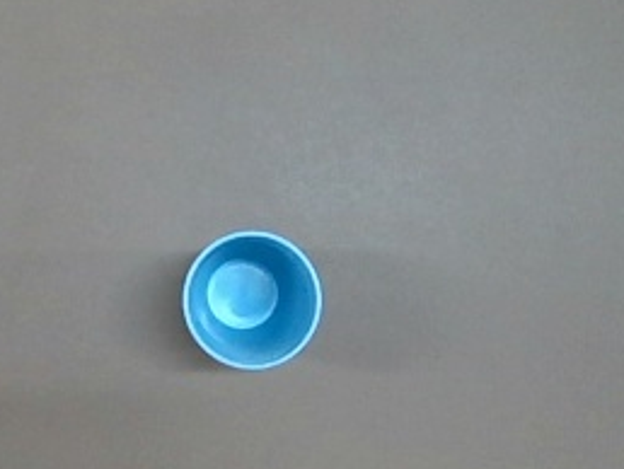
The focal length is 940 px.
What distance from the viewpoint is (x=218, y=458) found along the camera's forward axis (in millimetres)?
630

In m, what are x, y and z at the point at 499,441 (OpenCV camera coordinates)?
(0.127, 0.143, 0.652)

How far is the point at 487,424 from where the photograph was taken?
652 mm

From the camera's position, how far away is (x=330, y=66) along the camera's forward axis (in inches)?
25.39

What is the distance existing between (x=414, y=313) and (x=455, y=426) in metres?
0.083

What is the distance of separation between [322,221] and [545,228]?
0.149 meters

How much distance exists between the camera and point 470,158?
65.4 cm

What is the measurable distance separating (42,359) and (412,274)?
25.8 centimetres

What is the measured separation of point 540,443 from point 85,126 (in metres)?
0.377

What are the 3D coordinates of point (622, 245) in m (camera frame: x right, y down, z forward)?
(0.205, 0.010, 0.664)

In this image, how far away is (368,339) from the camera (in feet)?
2.115

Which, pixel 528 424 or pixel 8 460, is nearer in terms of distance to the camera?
pixel 8 460

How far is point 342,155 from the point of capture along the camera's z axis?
2.117 feet

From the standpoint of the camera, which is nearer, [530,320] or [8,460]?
[8,460]

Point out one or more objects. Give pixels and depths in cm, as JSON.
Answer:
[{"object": "cup", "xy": [247, 296], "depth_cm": 61.7}]

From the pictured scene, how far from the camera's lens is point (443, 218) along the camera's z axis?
0.652 meters

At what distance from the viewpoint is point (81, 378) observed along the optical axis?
62.1 cm
